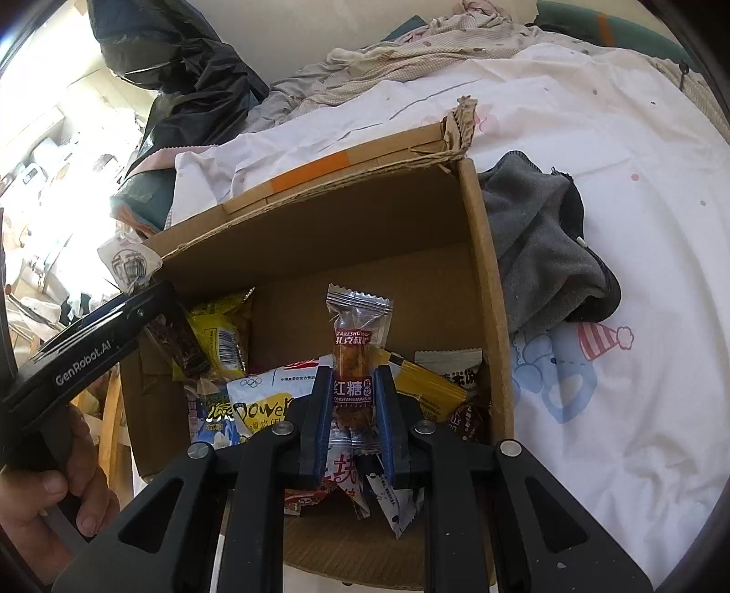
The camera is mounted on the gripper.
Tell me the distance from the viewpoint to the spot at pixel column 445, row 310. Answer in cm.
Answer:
Maybe 18 cm.
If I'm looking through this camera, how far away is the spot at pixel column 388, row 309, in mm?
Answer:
Somewhere near 129 mm.
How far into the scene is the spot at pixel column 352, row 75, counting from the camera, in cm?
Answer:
Approximately 68 cm.
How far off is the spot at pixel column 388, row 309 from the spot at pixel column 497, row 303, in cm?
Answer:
I'd say 6 cm.
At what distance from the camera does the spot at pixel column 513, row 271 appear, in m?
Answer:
Somewhere near 0.16 m.
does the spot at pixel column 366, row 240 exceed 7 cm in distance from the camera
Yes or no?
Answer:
yes
